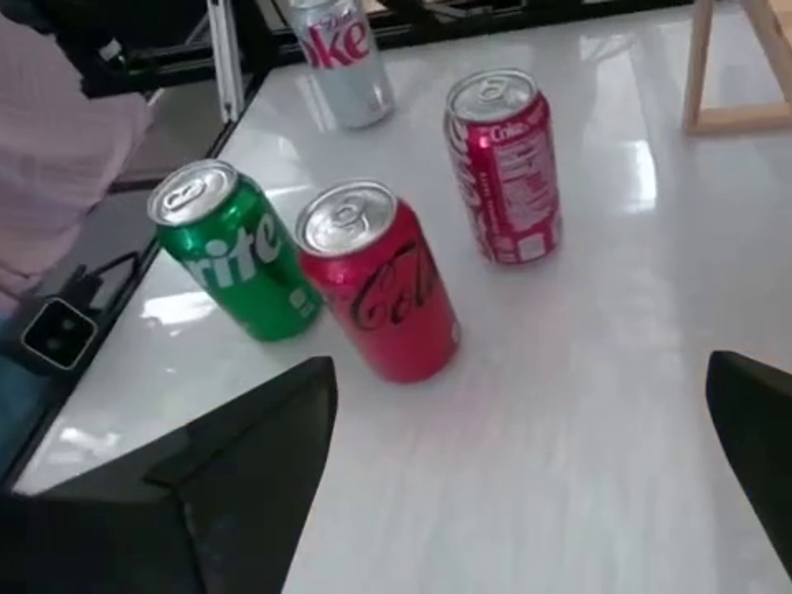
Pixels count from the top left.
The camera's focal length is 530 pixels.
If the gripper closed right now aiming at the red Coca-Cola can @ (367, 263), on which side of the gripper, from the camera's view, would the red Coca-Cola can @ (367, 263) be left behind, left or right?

Left.

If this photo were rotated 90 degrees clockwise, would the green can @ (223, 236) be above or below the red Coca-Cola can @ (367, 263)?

Above.

